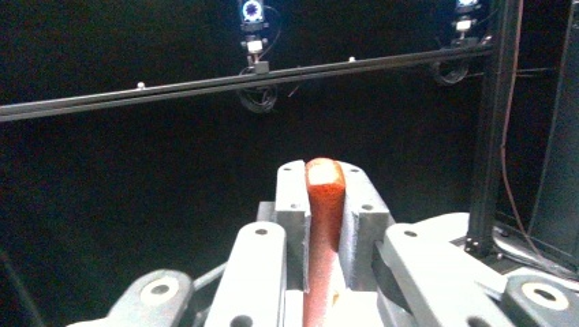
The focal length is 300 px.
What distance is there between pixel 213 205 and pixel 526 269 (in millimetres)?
1421

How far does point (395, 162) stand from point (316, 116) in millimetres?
442

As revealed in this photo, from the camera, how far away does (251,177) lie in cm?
108.5

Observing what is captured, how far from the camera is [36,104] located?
0.78 meters

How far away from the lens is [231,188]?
1.07 m

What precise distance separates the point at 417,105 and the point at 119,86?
109.6 centimetres

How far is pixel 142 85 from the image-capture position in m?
0.83

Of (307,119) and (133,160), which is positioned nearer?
(133,160)

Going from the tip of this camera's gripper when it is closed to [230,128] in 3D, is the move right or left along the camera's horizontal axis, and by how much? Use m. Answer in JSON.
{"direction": "left", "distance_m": 0.209}

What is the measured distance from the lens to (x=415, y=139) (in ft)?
4.22

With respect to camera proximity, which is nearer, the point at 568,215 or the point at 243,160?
the point at 243,160

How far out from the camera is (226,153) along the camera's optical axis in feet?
3.38

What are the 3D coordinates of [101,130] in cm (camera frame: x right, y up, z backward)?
(-56.5, 10.0, -89.0)

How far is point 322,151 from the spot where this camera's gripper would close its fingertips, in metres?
1.04

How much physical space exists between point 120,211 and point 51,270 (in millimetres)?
306

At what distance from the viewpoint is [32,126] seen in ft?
2.74

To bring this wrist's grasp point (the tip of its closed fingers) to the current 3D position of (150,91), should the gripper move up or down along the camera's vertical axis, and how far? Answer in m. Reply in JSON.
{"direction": "up", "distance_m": 0.208}

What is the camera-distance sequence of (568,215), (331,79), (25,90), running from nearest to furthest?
(25,90), (331,79), (568,215)

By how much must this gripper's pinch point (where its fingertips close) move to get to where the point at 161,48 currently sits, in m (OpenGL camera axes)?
(-0.387, 0.349, -0.766)

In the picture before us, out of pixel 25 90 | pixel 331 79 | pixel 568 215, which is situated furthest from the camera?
pixel 568 215

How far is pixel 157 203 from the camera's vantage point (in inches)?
39.71

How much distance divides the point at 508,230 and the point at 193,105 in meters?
1.55

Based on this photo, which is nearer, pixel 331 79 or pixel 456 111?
pixel 331 79

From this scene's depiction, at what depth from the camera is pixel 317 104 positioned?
108.1 centimetres

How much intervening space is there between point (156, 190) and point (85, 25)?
1.698ft

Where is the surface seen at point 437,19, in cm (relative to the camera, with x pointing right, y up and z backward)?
(57.6, 55.8, -114.2)

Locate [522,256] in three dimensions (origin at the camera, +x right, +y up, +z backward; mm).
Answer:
(1094, -440, -1381)
